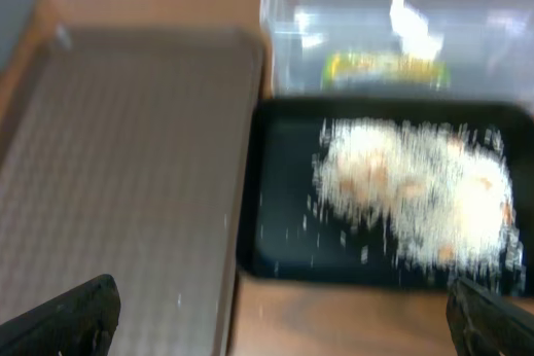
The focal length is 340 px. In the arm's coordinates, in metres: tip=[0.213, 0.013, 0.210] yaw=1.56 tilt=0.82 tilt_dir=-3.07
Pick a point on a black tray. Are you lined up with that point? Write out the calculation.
Black tray: pixel (280, 253)
Where the gripper would land if lowered straight down: (299, 314)
Offset right in the image ≈ -0.018 m
Offset up in the image ≈ 0.055 m
Image right, in the arm's axes = (cos(yaw), sin(yaw)) = (cos(1.56), sin(1.56)) = (0.011, 1.000)
Image up, in the arm's axes = (-sin(yaw), cos(yaw)) = (-1.000, 0.011)
Move = offset right × image right + offset up × image up = -0.018 × (0.011, 1.000) + 0.055 × (-1.000, 0.011) = (-0.055, -0.017) m
Goal = tip + move = (0.213, 0.013) + (-0.055, -0.017) = (0.158, -0.004) m
Length of the move = √((-0.055)² + (-0.017)²) = 0.058 m
Lined up (within 0.02 m)? 0.058 ≥ 0.02, so no
